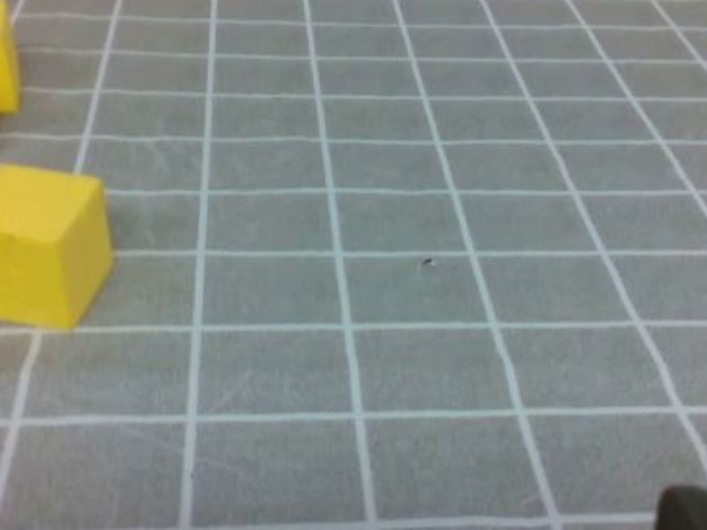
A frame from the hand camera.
**Question:** Please tell me the depth of the spot at column 657, row 301 as seen from the camera. [cm] Just the number.
**Answer:** 33.1

**Question:** Is the camera more than 60 cm away from the spot at column 649, row 235? Reply YES or NO.
**Answer:** NO

**Question:** How far is the spot at column 57, row 80 located from the spot at column 668, row 327, in cm? Just the number.
**Answer:** 27.7

**Question:** How far is the spot at column 649, row 235 from the spot at column 10, row 430, in cm? Just the number.
**Answer:** 23.5

